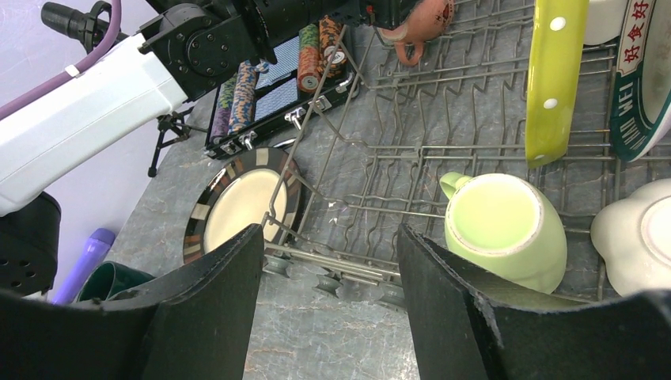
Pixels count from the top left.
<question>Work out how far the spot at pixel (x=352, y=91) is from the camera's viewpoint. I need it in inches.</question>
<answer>Approximately 18.2 in.</answer>
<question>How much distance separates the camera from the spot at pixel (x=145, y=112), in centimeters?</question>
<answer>Roughly 29.1 cm from the viewpoint.</answer>
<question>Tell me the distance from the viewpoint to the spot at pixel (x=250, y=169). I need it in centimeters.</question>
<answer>The camera is 53.9 cm from the spot at pixel (x=250, y=169).</answer>
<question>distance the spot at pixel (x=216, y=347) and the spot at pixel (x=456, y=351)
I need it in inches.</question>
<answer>My estimate is 2.4 in.</answer>
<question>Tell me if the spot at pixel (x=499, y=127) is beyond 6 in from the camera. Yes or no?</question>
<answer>Yes.</answer>
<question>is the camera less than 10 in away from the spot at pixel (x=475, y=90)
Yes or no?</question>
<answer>No.</answer>
